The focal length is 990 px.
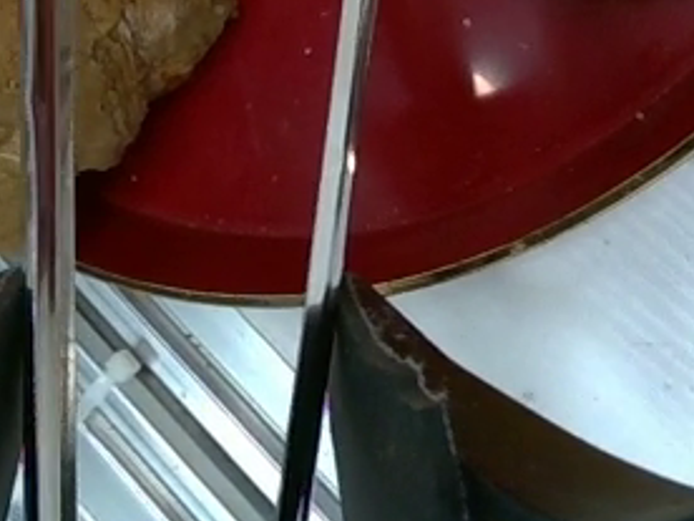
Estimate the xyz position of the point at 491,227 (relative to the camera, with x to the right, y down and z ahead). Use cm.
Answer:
(2.9, -0.7, 20.6)

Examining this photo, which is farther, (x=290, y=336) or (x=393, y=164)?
(x=290, y=336)

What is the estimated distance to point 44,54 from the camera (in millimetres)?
130

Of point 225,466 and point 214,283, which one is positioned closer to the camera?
point 214,283

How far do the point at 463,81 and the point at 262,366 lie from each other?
95 mm

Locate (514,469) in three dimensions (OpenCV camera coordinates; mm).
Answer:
(13, 16, 81)

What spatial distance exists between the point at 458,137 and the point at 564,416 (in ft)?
0.22

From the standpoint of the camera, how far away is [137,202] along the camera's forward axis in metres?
0.25

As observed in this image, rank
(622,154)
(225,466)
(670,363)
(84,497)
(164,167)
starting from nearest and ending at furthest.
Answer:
(622,154), (670,363), (164,167), (225,466), (84,497)

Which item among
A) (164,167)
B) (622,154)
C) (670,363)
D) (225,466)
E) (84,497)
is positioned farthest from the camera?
(84,497)

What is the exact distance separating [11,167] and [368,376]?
12.0 centimetres

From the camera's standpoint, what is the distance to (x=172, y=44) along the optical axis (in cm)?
21.4

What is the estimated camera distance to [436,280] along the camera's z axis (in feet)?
0.67

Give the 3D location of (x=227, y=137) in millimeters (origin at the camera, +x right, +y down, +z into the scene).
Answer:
(-29, -30, 239)

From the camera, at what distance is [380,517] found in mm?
99

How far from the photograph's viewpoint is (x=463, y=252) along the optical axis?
0.20 m

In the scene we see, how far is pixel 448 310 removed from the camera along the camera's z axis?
233mm

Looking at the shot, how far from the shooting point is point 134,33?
210 millimetres

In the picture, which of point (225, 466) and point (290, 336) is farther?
point (225, 466)

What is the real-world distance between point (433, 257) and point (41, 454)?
0.10m

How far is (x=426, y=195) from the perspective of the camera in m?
0.22

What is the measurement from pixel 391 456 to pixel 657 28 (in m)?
0.14

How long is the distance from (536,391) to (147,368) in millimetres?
108
